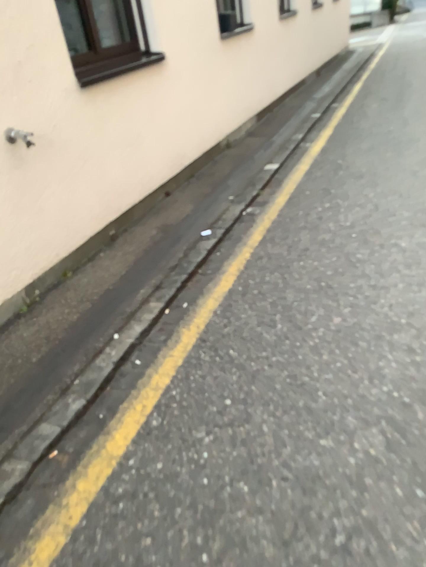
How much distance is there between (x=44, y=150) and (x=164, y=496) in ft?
6.43

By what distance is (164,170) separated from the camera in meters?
3.97

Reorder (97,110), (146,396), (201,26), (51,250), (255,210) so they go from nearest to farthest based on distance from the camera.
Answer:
(146,396) → (51,250) → (97,110) → (255,210) → (201,26)

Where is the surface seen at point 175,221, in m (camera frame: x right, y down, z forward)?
(-0.28, -0.42, 3.50)

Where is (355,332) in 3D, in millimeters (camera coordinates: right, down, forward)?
(637, 245, 2064)

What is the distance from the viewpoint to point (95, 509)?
1.47 m

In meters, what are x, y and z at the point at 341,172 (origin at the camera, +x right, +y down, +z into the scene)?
(1.14, -0.92, 4.08)

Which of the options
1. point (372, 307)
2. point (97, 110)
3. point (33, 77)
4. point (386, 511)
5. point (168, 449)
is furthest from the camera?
point (97, 110)

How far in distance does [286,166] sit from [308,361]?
9.65 feet

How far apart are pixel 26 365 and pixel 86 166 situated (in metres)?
1.39

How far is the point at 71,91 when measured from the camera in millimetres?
2762

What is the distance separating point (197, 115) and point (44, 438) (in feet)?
11.7

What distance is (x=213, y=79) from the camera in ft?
15.8

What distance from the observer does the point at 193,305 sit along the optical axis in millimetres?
2490

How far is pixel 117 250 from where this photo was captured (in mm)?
3152

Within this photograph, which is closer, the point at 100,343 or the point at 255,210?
the point at 100,343

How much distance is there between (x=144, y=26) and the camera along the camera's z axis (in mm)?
3578

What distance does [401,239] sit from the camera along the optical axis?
9.12 ft

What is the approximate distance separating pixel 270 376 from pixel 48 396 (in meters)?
0.92

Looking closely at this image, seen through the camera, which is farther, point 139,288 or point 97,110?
point 97,110

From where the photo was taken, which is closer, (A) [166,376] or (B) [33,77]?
(A) [166,376]

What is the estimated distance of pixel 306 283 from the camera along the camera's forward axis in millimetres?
2500

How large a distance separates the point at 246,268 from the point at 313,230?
2.07ft
